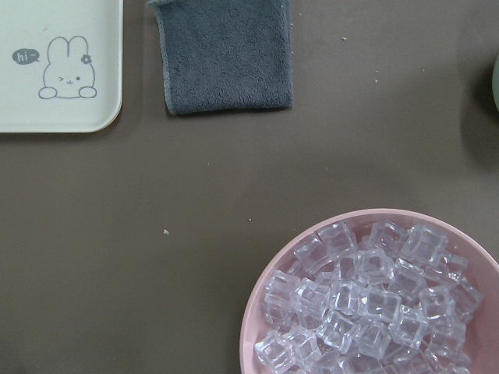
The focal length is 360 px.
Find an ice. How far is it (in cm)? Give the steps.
Position in the image: (408, 327)
Opposite edges: (400, 343), (417, 309)
Span in the image = √((417 - 400)² + (343 - 309)²) = 38 px
Actual span ≈ 3.1 cm
Depth = focal length · actual span / span in the image = 360 · 3.1 / 38 = 29.4 cm
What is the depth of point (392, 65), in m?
0.35
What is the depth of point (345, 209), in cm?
35.0
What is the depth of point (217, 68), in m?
0.35
